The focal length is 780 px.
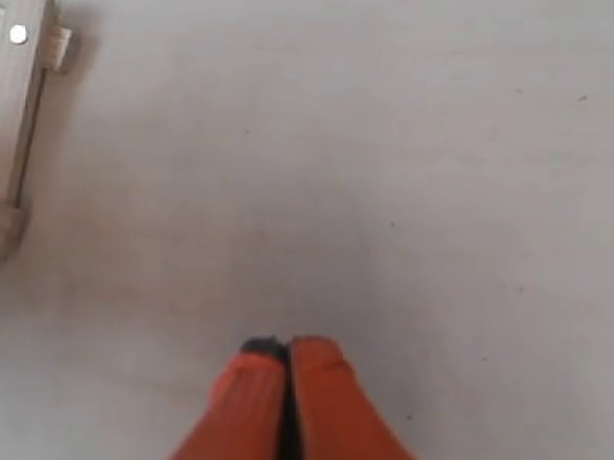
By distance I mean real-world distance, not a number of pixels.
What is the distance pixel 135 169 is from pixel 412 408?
5.45 inches

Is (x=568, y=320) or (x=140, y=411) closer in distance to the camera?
(x=568, y=320)

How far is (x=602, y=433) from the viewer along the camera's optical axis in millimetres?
263

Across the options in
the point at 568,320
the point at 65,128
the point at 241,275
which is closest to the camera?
the point at 568,320

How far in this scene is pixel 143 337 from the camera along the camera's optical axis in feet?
0.98

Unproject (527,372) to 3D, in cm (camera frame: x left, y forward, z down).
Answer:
(-7.5, 26.9, 4.8)

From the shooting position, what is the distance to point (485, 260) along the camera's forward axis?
0.903 ft

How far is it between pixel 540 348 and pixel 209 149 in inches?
5.53

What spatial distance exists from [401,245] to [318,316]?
0.04m

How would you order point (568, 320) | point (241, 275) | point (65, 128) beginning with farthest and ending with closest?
point (65, 128)
point (241, 275)
point (568, 320)

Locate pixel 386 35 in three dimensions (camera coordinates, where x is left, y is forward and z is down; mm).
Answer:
(-30, 291, -73)

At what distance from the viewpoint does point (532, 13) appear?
0.919 feet

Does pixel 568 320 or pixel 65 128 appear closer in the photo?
pixel 568 320

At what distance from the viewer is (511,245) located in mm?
274

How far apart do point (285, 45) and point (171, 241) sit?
88 millimetres

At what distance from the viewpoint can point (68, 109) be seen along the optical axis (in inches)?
12.40

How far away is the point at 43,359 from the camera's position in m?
0.31

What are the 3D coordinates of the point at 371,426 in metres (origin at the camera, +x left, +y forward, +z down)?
(-0.007, 0.092, 0.023)

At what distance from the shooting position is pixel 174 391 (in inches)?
11.58

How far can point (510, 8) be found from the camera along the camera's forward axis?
282 mm

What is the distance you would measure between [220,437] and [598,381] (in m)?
0.21

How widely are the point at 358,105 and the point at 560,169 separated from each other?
7.6 centimetres
